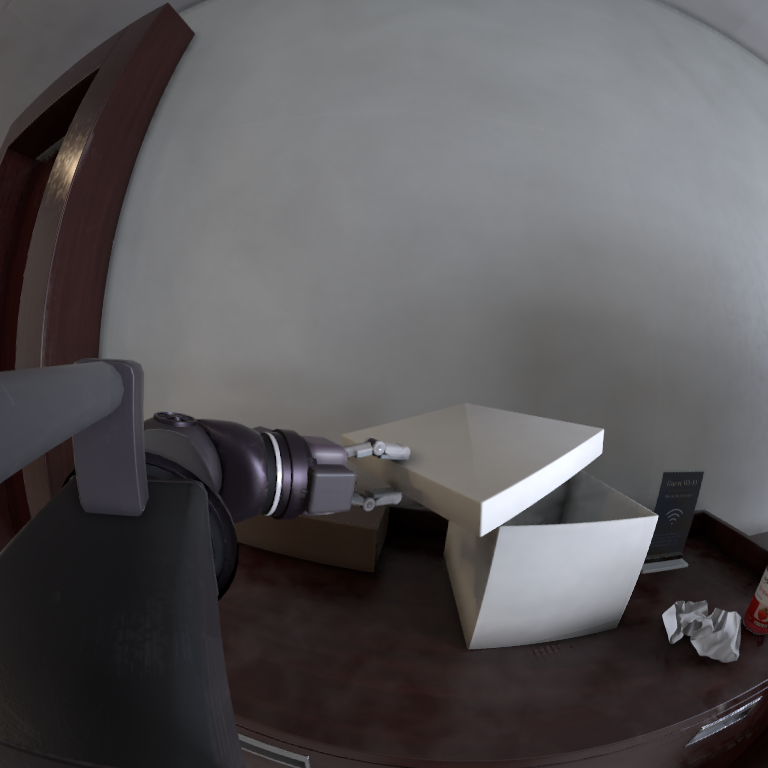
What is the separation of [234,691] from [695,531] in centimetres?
85.3

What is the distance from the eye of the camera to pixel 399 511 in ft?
1.90

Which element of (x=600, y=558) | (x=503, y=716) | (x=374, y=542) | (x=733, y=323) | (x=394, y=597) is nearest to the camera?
(x=503, y=716)

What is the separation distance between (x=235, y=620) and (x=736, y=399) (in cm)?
101.0

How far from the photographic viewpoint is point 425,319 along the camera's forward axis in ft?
1.97

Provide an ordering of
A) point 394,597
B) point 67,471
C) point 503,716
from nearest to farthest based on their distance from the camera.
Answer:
point 503,716, point 394,597, point 67,471

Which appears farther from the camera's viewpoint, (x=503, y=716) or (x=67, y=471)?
(x=67, y=471)

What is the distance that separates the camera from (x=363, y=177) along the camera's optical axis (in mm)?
603

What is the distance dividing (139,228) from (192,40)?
0.83 meters

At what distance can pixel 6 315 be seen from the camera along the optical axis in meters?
0.90

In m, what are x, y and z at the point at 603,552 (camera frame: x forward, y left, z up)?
(0.282, -0.228, -0.175)

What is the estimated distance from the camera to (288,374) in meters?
0.64

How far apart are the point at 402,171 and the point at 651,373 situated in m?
0.63

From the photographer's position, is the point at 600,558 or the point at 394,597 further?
the point at 394,597

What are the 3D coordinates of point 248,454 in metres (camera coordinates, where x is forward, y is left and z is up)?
(0.208, 0.087, -0.045)

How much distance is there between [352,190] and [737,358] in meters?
0.93

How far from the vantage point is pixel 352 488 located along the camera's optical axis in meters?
0.24

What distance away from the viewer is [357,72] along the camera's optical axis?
0.59 m

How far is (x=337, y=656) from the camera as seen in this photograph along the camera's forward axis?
27.6cm

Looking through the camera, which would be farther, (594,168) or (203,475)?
(594,168)

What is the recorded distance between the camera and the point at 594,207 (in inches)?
21.12

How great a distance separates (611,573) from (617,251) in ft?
1.86

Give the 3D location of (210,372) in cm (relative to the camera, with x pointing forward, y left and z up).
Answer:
(67.0, 36.6, 2.4)
